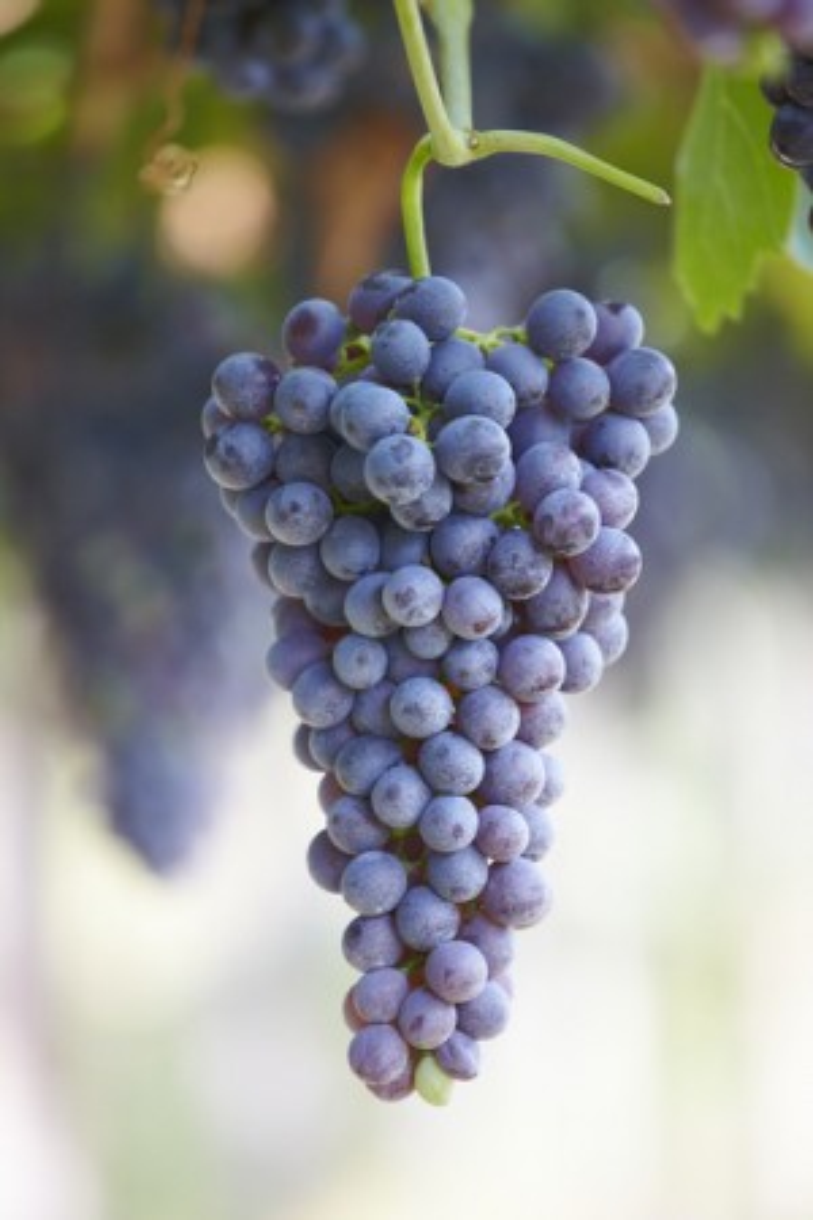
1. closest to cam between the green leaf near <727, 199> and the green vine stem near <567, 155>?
green vine stem
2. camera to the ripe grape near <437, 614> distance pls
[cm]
61.5
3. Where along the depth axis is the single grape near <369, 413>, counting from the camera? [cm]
60.5
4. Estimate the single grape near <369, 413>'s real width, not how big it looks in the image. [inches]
0.6
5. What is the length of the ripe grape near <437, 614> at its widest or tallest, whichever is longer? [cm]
16.8
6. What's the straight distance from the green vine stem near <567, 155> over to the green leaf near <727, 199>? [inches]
6.0
